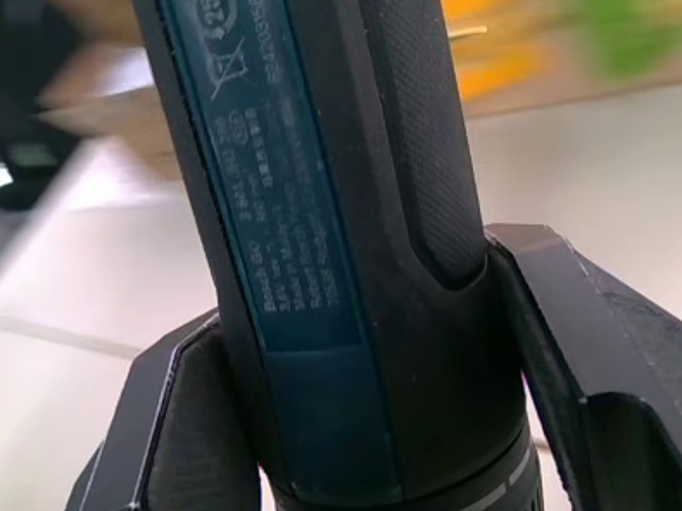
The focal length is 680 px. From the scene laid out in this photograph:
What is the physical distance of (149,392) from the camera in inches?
2.86

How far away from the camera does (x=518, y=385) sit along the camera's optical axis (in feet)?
0.26

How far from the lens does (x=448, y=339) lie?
0.07 m

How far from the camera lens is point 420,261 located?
71mm

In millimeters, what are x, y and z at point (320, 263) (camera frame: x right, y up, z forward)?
(-2, -1, 69)

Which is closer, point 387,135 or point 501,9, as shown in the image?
point 387,135

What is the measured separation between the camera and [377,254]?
0.07 meters

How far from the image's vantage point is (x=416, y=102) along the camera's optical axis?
6.9 cm

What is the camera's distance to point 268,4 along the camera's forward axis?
63 mm

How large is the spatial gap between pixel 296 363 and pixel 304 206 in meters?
0.02

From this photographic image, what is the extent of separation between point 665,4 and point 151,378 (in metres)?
0.31

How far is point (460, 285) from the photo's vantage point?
0.242 feet

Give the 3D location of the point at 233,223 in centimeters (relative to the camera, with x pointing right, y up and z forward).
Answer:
(-1.1, 0.3, 7.1)

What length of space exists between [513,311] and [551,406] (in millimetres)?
12

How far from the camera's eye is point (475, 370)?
7.6 cm

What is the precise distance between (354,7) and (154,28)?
2.0 cm

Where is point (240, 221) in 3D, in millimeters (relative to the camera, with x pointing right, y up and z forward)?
(-10, 3, 70)

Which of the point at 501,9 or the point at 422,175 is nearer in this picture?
the point at 422,175

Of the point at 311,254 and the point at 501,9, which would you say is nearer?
the point at 311,254
